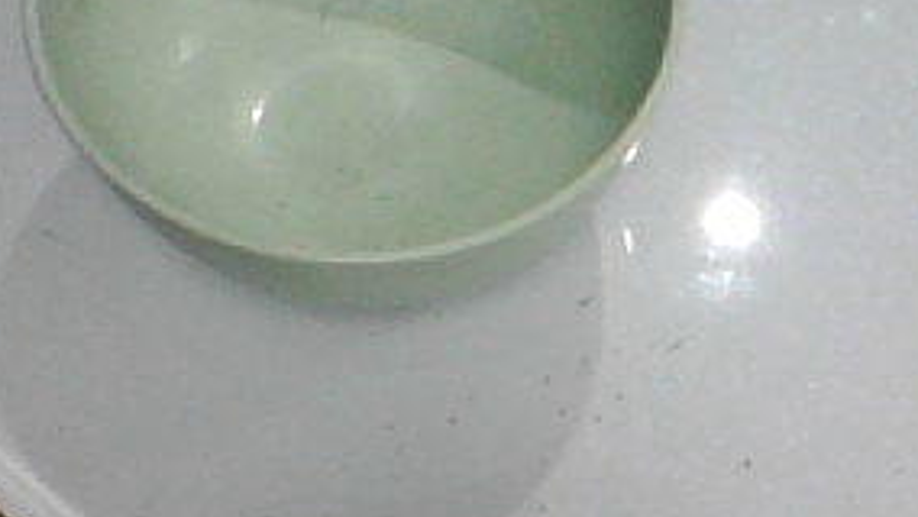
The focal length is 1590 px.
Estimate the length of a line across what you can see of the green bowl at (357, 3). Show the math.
True size ≈ 12.9 cm
Endpoints: (27, 3), (673, 3)
Size in pixels = 673 - 27 = 646 px
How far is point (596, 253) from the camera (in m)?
0.372
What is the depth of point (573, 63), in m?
0.363
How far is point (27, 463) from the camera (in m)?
0.344
